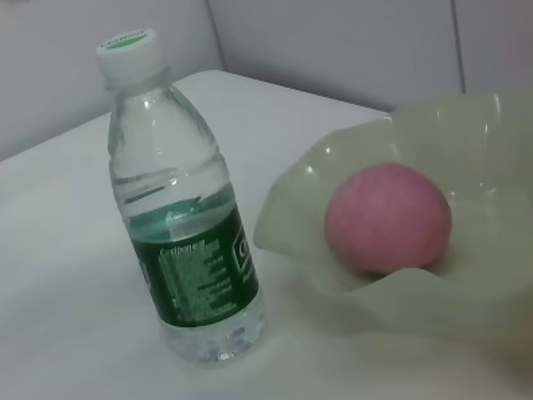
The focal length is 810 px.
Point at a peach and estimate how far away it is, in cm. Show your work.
Pixel: (388, 216)
Opposite edges: (326, 218), (450, 218)
Apparent size = 450 - 326 = 124 px
Actual size ≈ 6.5 cm
Depth = focal length × actual size / apparent size = 810 × 6.5 / 124 = 42.5 cm
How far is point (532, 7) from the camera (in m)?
0.482
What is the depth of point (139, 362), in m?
0.468
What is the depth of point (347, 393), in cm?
39.4
